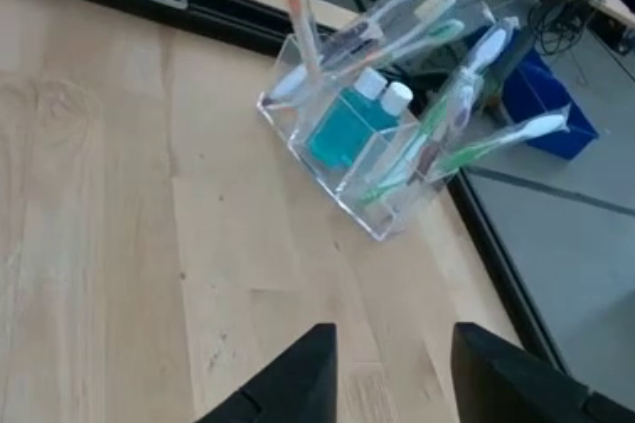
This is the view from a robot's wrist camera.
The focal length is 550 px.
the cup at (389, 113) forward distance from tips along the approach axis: 38.9 cm
